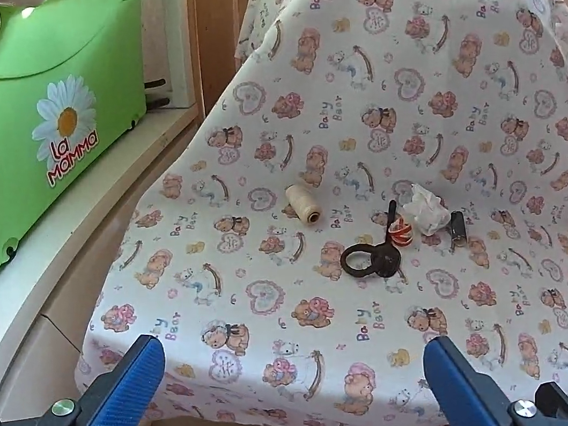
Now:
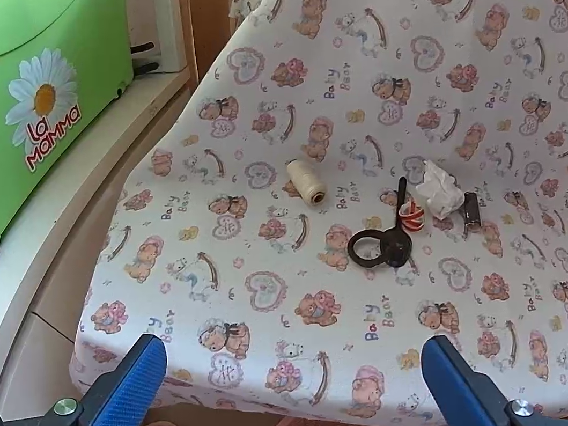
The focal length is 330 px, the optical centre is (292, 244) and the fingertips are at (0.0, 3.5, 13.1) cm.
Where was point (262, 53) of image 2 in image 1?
[264, 87]
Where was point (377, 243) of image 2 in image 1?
[368, 256]
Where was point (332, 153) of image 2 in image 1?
[327, 179]
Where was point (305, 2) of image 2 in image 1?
[301, 42]
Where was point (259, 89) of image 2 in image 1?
[261, 120]
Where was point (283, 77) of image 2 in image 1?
[282, 109]
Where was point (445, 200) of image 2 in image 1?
[431, 217]
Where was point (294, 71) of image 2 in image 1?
[292, 104]
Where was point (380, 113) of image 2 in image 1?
[369, 141]
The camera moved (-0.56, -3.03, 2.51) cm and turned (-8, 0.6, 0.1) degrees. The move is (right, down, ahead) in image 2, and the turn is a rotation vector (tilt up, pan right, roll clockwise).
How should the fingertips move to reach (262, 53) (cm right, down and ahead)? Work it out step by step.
Same point in image 1: (264, 87)
Lens distortion: too large to triangulate
Estimated depth ≈ 24.7 cm
Right of the camera ≈ -2.5 cm
Down from the camera ≈ -16.3 cm
Offset = (right, down, depth) - fingertips = (-2.5, -16.3, 24.7) - (0.0, 3.5, 13.1) = (-2.5, -19.8, 11.6) cm
Between the fingers? no
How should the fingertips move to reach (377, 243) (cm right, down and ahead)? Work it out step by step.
Same point in image 1: (368, 256)
Lens distortion: small
Without the rotation = (368, 256) rotated by (8, -0.6, -0.1) degrees = (365, 210)
Shift in y = 210 - 243 = -33 px
Pixels from centre = 210 - 244 = -34 px
Depth = (focal length × move down - pixels from centre × move ahead) / shift = (330 × (-3.03) - (-34) × 2.51) / (-33) = (-999.9 - (-85.34)) / (-33) = -914.56 / (-33) = 27.7 cm
Right of the camera ≈ 7.3 cm
Down from the camera ≈ -0.1 cm
Offset = (right, down, depth) - fingertips = (7.3, -0.1, 27.7) - (0.0, 3.5, 13.1) = (7.3, -3.6, 14.6) cm
Between the fingers? no
